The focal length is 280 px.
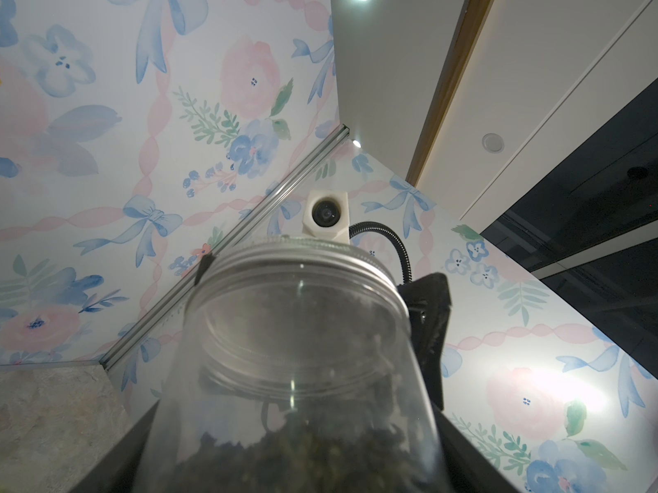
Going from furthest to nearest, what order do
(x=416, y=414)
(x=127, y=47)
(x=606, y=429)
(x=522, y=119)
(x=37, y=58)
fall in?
(x=522, y=119) → (x=606, y=429) → (x=127, y=47) → (x=37, y=58) → (x=416, y=414)

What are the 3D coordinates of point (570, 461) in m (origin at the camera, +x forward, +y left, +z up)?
(0.622, -0.500, -0.422)

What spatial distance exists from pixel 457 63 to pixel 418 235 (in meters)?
1.448

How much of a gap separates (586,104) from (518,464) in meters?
1.599

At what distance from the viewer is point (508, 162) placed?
1.936 m

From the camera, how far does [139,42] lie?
0.360 meters

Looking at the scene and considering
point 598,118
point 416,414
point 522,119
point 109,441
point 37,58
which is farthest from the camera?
point 522,119

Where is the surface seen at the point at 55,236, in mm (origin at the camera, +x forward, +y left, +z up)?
(421, 464, 17)

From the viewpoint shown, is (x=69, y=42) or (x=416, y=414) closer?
(x=416, y=414)

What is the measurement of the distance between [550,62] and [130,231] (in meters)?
1.887

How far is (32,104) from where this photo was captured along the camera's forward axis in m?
0.311

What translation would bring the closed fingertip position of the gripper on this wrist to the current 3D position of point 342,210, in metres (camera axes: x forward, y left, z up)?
(0.114, -0.019, 0.077)

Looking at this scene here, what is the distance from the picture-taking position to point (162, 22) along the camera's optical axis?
367mm

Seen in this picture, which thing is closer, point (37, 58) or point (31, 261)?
point (37, 58)

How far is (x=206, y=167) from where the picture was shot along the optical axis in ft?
1.873

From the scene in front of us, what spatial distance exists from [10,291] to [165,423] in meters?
0.614

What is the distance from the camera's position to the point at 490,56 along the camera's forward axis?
1582mm

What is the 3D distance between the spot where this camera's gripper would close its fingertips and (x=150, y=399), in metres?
0.832

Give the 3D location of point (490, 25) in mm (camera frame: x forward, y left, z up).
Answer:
(1489, -798, 1035)

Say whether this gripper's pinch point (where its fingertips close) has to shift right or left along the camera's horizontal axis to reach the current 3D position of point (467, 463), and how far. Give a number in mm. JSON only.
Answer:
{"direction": "right", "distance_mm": 42}

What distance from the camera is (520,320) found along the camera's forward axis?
68.6cm

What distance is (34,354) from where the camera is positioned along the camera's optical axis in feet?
1.680

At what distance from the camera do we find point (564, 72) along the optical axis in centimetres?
143.3

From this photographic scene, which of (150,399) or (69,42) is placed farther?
(150,399)

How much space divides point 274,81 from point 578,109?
165.0cm

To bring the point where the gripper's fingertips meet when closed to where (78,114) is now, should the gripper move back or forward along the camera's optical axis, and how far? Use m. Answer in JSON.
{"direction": "forward", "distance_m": 0.258}

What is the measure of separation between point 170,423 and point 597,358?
0.891 metres
